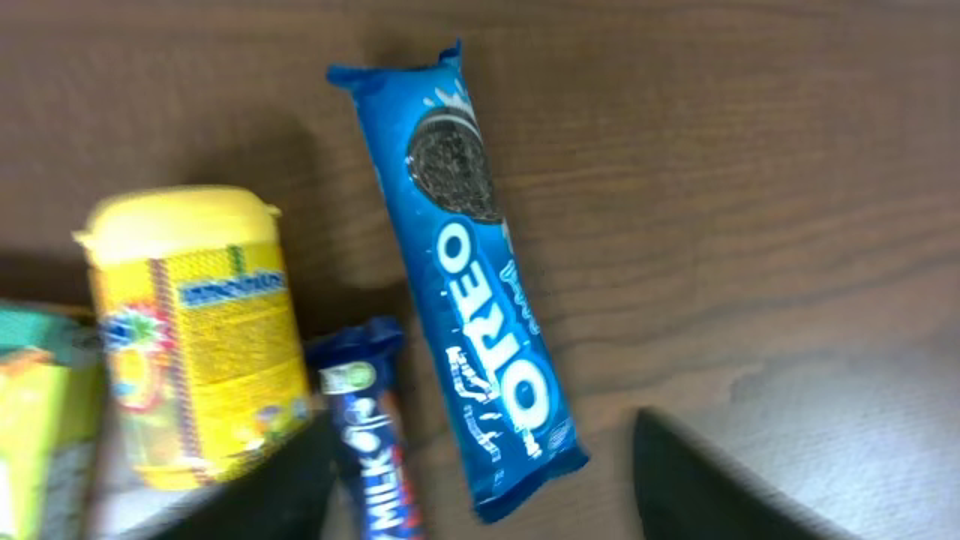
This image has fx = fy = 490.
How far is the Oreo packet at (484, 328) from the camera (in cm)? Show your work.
Physical size ≈ 15.9 cm
Edges: (396, 70), (539, 486)
Size in the image = √((539 − 396)² + (486 − 70)²) = 440 px
Depth = focal length × physical size / size in the image = 490 × 15.9 / 440 = 17.7 cm
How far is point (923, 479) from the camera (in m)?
0.27
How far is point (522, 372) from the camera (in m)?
0.18
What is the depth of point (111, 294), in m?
0.14
